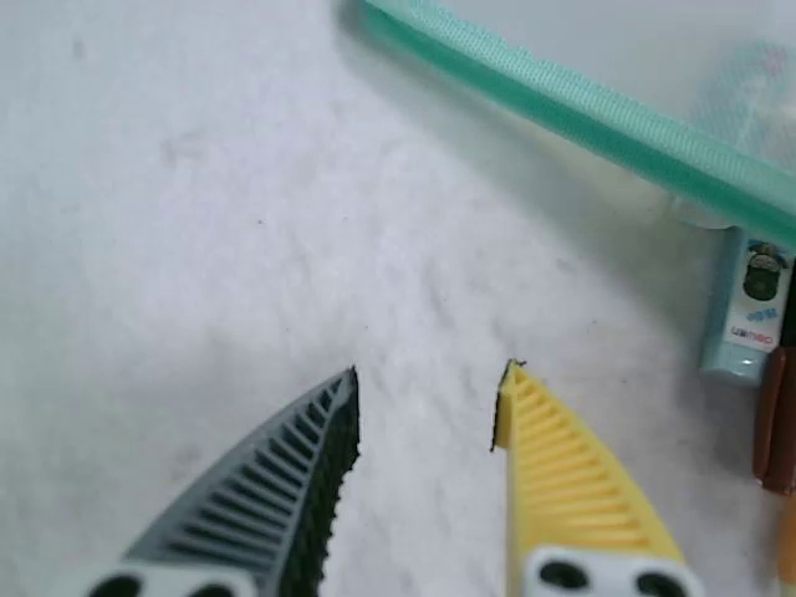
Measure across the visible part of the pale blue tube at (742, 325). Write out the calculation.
Physical size: about 4.3 cm
Opposite edges: (733, 374), (760, 240)
Size in pixels = sqrt((760 - 733)^2 + (374 - 240)^2) = 137 px
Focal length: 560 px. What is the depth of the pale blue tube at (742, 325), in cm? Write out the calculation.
Distance = focal length * physical size / size in pixels = 560 * 4.3 / 137 = 17.6 cm
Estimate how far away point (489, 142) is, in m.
0.202
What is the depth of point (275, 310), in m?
0.189
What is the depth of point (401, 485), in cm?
17.3
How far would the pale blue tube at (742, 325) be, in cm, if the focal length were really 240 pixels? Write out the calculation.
Distance = focal length * physical size / size in pixels = 240 * 4.3 / 137 = 7.5 cm
